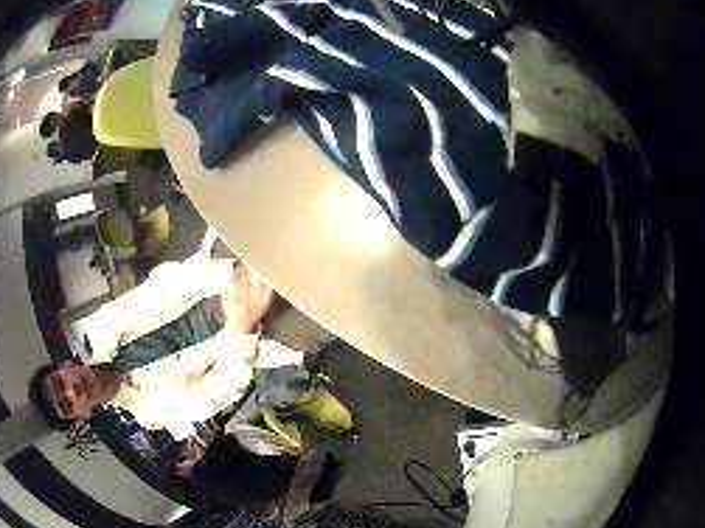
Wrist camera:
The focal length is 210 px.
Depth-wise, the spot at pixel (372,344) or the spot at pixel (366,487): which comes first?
The spot at pixel (372,344) sits closer.
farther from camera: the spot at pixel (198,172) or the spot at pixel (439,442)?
Probably the spot at pixel (439,442).
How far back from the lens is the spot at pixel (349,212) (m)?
I'd say 0.112 metres.
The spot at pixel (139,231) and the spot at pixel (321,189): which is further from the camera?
That would be the spot at pixel (139,231).
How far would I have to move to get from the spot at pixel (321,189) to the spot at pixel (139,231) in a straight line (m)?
About 2.919 metres.
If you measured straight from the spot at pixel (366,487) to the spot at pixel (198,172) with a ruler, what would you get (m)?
About 2.334 metres, straight-line.
